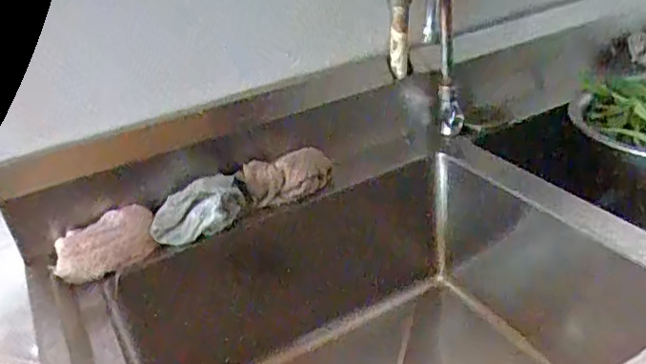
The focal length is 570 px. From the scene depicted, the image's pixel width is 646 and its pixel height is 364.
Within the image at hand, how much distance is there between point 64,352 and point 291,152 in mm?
364

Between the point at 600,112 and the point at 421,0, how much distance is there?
38.0cm

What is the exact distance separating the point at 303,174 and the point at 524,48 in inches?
18.16

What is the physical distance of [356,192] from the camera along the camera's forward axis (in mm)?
869

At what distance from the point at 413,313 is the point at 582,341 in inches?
9.45

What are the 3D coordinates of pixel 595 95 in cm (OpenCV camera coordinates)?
(47.9, -15.1, 100.6)

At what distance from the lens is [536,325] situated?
818 mm

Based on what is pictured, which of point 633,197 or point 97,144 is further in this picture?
point 633,197

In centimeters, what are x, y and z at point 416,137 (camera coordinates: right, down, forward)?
(15.4, -7.3, 94.0)

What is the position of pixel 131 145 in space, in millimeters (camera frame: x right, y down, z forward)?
(-246, -47, 738)

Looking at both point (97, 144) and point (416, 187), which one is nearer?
point (97, 144)

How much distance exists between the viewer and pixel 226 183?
740 millimetres

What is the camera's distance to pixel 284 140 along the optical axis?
0.789 m

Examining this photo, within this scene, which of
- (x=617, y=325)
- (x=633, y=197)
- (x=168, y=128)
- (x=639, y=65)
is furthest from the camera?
(x=639, y=65)

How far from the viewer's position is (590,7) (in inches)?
38.47

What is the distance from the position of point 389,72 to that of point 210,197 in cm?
33.2

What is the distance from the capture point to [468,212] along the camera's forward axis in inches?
33.61

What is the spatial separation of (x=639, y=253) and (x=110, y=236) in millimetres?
586

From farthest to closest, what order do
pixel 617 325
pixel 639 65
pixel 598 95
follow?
pixel 639 65 → pixel 598 95 → pixel 617 325

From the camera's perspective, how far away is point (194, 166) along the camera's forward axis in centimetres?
77.5

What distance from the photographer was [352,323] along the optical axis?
0.869 m

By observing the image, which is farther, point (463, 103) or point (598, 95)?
point (598, 95)

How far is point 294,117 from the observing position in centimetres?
77.4
